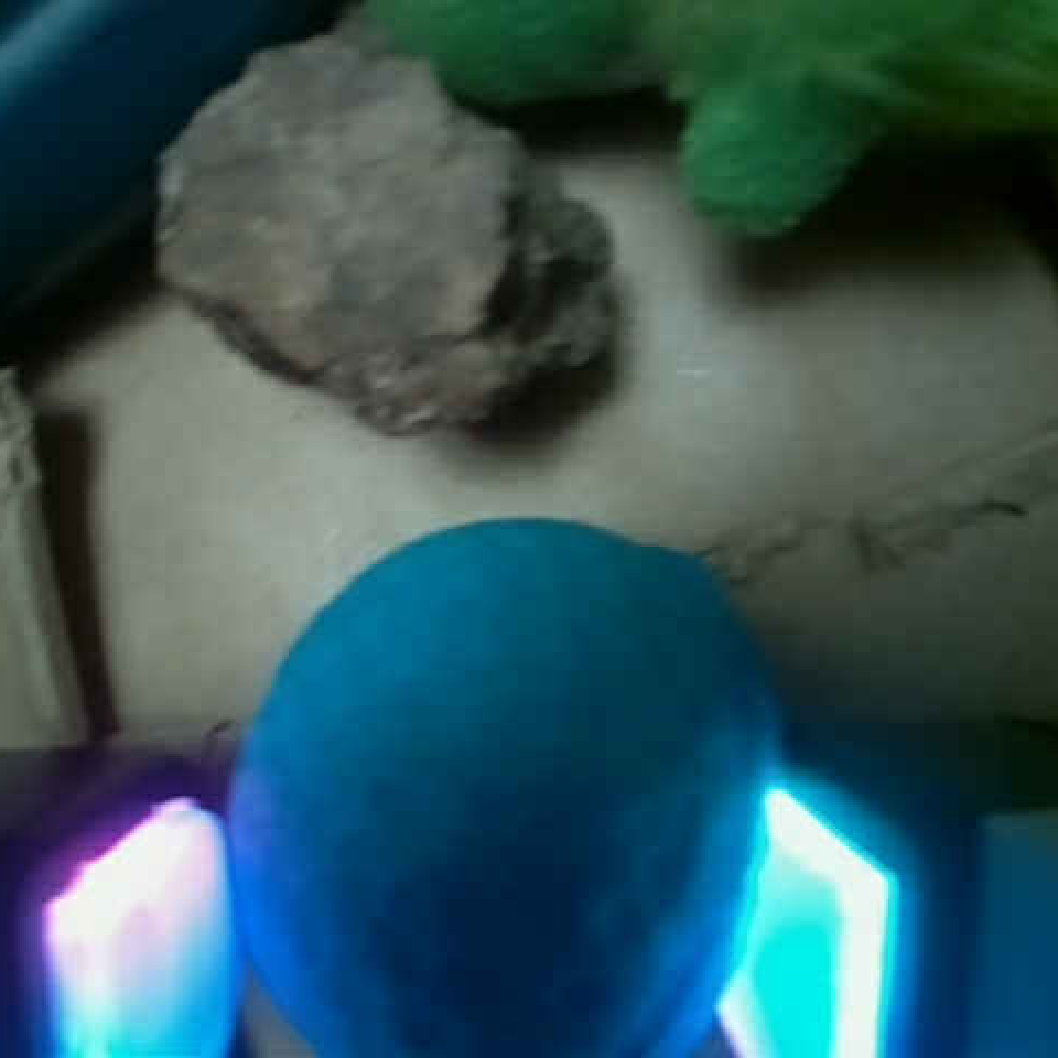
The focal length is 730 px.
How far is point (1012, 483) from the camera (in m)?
0.061
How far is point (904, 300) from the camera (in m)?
0.063
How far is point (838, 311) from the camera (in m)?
0.064
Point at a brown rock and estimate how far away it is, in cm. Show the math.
Pixel: (375, 221)
Endpoints: (216, 94), (525, 383)
Span in the image = √((525 - 216)² + (383 - 94)²) = 423 px
True span ≈ 3.0 cm
Depth = focal length · true span / span in the image = 730 · 3.0 / 423 = 5.2 cm
